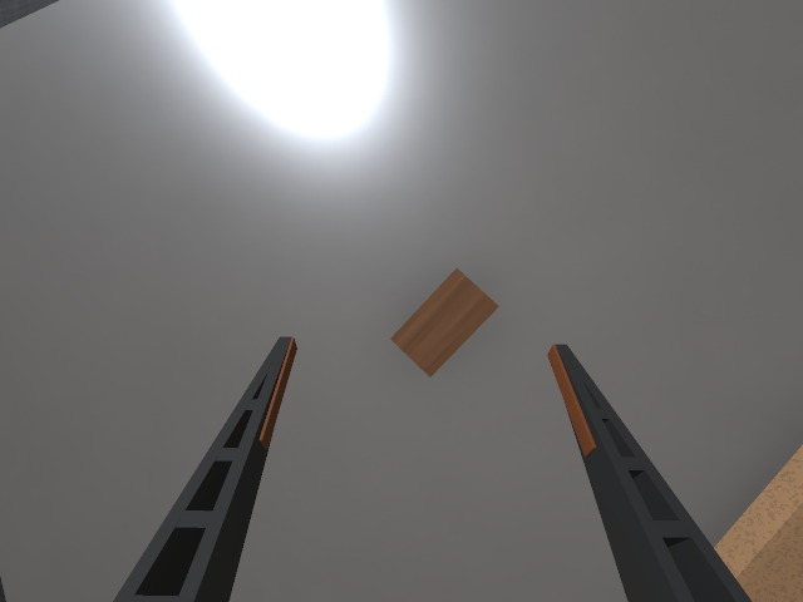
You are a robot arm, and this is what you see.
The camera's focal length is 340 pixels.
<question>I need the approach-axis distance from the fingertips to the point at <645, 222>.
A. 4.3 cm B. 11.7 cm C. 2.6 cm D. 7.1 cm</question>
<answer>D.</answer>
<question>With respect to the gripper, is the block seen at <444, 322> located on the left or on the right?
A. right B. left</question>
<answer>A.</answer>
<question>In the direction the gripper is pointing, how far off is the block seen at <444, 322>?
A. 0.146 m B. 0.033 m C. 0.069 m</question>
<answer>B.</answer>
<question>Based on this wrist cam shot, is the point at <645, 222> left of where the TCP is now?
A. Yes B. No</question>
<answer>B.</answer>
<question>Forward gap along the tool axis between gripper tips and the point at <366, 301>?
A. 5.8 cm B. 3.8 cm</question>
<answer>A.</answer>
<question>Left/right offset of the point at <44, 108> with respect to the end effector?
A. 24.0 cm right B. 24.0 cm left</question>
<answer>B.</answer>
